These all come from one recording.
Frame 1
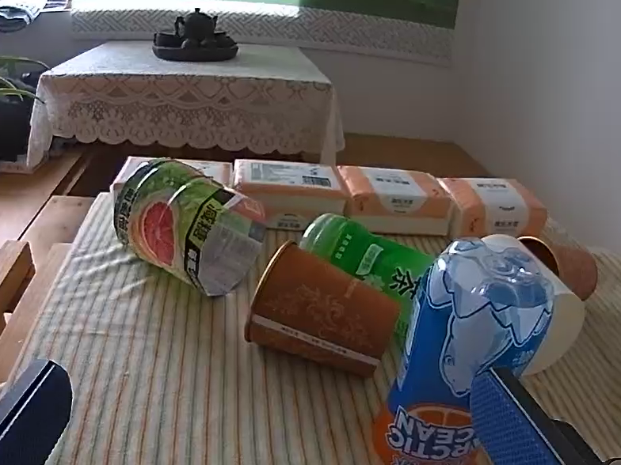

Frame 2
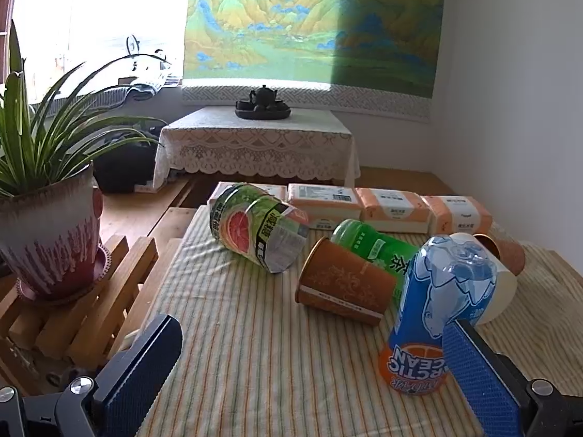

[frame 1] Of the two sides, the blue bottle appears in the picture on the right.
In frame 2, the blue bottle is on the right.
